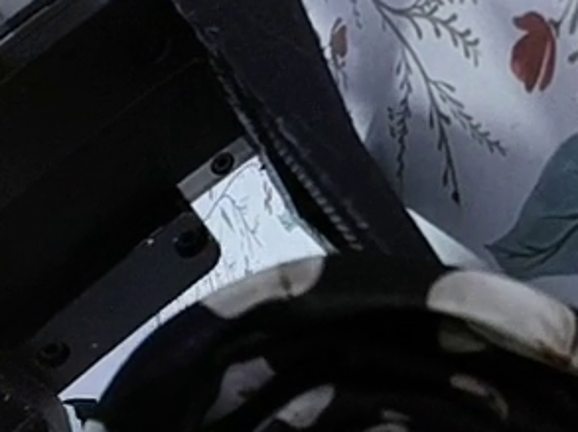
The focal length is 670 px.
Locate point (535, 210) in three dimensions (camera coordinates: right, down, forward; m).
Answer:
(0.035, -0.001, 0.093)

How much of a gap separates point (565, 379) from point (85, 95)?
0.296 feet

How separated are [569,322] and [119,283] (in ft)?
0.343

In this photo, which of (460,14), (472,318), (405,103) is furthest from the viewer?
(405,103)

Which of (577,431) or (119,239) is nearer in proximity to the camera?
(577,431)

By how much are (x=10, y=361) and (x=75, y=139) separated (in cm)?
4.9

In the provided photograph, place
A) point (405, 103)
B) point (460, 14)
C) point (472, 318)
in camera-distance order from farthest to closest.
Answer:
1. point (405, 103)
2. point (460, 14)
3. point (472, 318)

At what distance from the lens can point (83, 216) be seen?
131 millimetres

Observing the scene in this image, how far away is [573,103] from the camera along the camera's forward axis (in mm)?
83

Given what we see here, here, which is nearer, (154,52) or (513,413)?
(513,413)

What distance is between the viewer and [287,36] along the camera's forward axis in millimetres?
98

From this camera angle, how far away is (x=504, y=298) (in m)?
0.058

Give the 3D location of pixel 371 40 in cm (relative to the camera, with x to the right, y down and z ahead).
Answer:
(1.7, -3.8, 14.4)

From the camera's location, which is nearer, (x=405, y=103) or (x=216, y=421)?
(x=216, y=421)

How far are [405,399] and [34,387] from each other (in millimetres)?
91

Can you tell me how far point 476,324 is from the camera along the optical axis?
2.36 inches

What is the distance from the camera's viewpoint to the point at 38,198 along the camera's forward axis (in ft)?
0.405

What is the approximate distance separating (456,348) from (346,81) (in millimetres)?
106

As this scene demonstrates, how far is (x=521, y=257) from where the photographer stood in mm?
97

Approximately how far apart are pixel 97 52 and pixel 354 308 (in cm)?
7.2

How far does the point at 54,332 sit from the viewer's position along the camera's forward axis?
0.138 meters

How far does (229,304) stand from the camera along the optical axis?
6.5 centimetres

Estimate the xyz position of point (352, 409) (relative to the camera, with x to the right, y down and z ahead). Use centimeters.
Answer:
(0.7, 2.1, 7.0)
